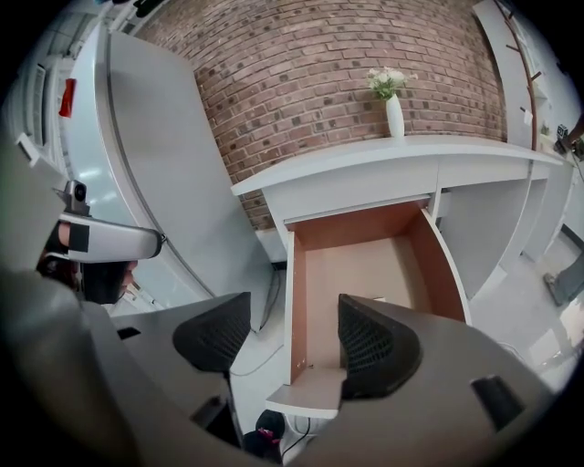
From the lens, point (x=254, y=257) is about 826 millimetres away.
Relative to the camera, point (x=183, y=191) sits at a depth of 414 millimetres.
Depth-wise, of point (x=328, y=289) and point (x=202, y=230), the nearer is point (x=328, y=289).
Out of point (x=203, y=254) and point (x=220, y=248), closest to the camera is point (x=203, y=254).
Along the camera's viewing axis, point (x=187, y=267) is 393 millimetres out.
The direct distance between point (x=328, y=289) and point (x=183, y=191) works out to 550 millimetres.
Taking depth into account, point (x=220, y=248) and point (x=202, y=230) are 117 millimetres apart.
